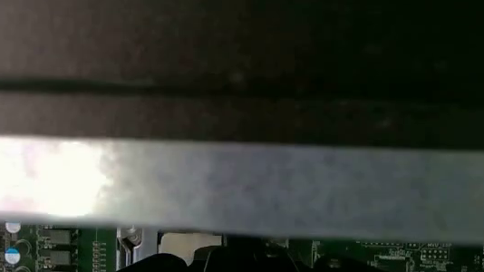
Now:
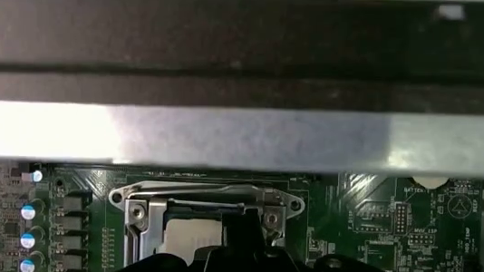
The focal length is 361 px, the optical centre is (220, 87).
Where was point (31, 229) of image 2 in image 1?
[16, 243]
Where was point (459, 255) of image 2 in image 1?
[476, 271]
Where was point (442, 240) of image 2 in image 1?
[457, 256]
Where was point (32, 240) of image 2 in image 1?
[17, 255]
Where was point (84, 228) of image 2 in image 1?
[73, 242]
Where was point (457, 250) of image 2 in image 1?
[473, 266]
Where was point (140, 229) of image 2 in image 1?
[133, 243]
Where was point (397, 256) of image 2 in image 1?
out of view
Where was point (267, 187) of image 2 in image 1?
hidden
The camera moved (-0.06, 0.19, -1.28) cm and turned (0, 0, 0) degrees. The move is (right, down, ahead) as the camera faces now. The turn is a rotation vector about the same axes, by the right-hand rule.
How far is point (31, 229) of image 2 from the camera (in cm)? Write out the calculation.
Same point in image 1: (16, 243)
Lens distortion: small
Without the rotation = (16, 243) rotated by (0, 0, 0) degrees = (16, 243)
Disparity in x = 16 − 31 = -15 px
Pixels from centre = 16 − 220 = -204 px
Depth = (focal length × move right − pixels from centre × move ahead) ÷ disparity = (361 × (-0.06) − (-204) × (-1.28)) ÷ (-15) = (-21.66 − 261.12) ÷ (-15) = -282.78 ÷ (-15) = 18.9 cm
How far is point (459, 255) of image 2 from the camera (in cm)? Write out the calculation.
Same point in image 1: (476, 271)
Lens distortion: small
Without the rotation = (476, 271) rotated by (0, 0, 0) degrees = (476, 271)
Disparity in x = 476 − 459 = 17 px
Pixels from centre = 476 − 220 = 256 px
Depth = (focal length × move right − pixels from centre × move ahead) ÷ disparity = (361 × (-0.06) − 256 × (-1.28)) ÷ 17 = (-21.66 − (-327.68)) ÷ 17 = 306.02 ÷ 17 = 18.0 cm
